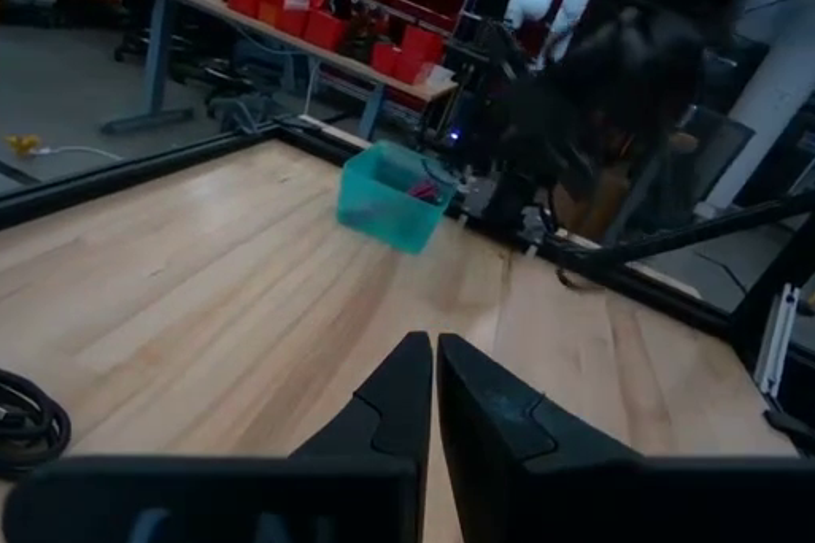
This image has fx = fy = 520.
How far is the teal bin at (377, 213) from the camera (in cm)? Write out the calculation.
Physical span ~ 12.2 cm
Opposite edges: (343, 171), (440, 215)
Apparent span = sqrt((440 - 343)**2 + (215 - 171)**2) = 107 px
Depth = focal length * physical span / apparent span = 520 * 12.2 / 107 = 59.3 cm
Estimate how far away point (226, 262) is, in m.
0.460
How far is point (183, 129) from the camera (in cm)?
297.8
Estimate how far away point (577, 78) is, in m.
0.424
